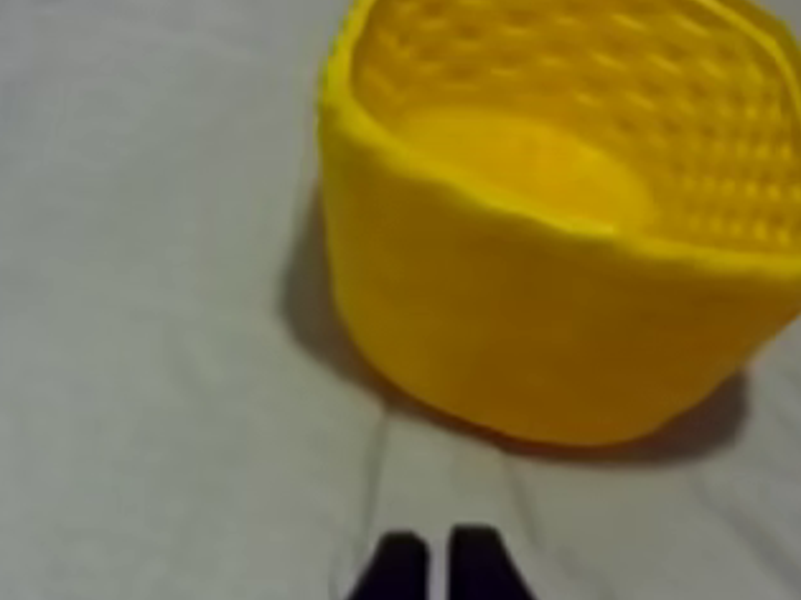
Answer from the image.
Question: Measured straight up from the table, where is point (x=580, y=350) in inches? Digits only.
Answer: 2.4

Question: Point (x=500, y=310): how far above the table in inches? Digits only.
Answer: 2.7

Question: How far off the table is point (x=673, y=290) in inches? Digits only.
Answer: 3.7

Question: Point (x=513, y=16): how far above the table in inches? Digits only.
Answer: 2.2

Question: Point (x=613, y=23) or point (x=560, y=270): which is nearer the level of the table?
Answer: point (x=613, y=23)

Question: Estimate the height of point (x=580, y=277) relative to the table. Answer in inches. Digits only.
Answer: 3.6

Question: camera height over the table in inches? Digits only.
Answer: 10.5

